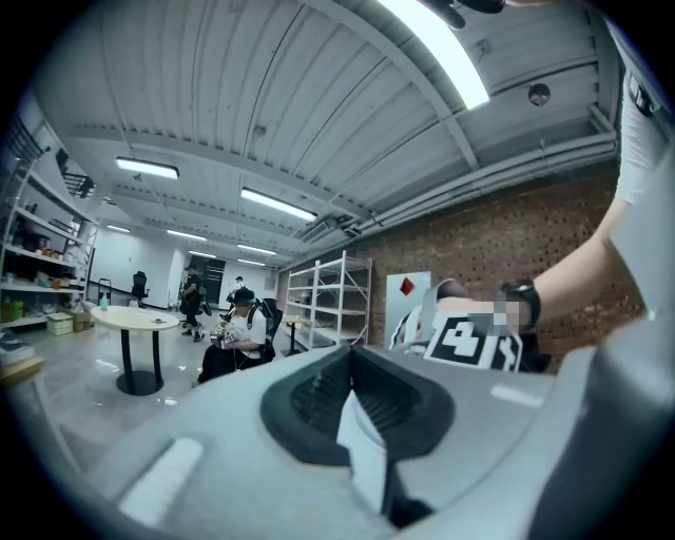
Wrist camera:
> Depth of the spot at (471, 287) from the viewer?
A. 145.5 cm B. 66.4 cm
A. 145.5 cm
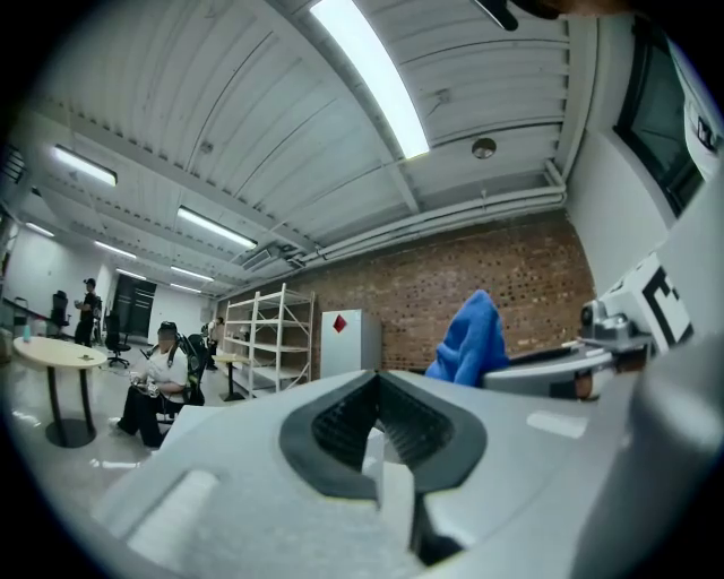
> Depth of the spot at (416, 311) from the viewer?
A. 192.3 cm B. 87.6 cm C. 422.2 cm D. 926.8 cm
A. 192.3 cm
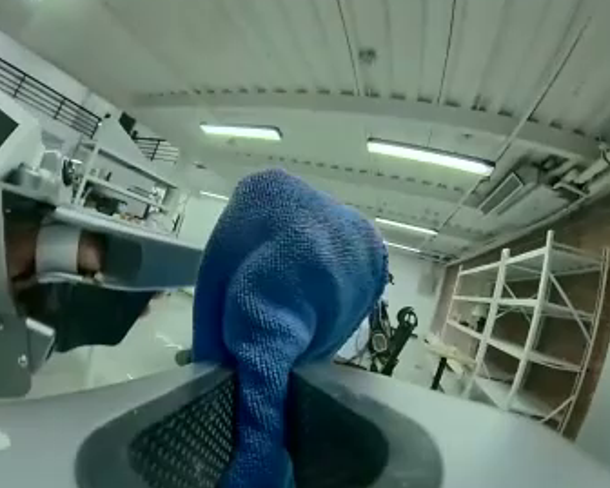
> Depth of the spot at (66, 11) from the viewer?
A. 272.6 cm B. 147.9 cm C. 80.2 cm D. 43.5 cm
B. 147.9 cm
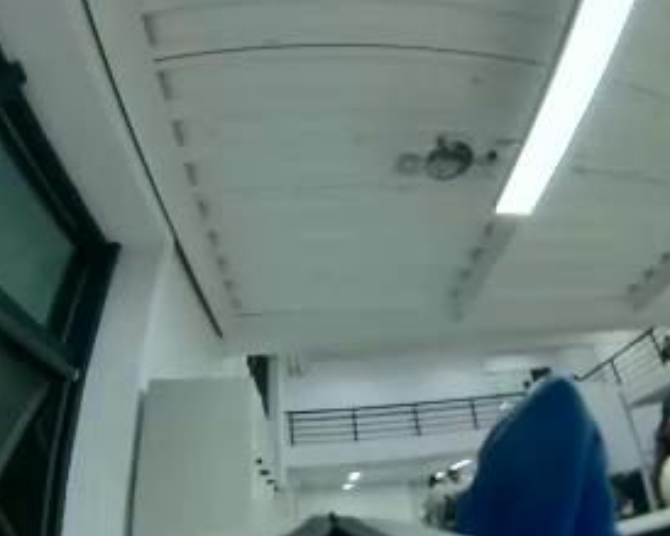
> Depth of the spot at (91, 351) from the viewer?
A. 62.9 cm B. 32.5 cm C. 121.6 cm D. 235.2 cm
C. 121.6 cm
